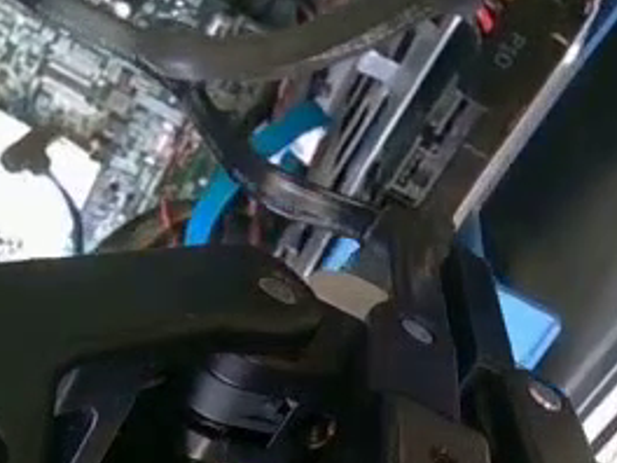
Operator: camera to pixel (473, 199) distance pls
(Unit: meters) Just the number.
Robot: 0.196
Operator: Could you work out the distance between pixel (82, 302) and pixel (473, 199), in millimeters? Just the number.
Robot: 116
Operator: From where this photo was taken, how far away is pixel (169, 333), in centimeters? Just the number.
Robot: 9.8
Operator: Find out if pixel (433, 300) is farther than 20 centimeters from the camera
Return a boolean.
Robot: False
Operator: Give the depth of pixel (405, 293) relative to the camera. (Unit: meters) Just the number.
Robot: 0.130
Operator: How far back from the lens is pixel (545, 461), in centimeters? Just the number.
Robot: 10.6
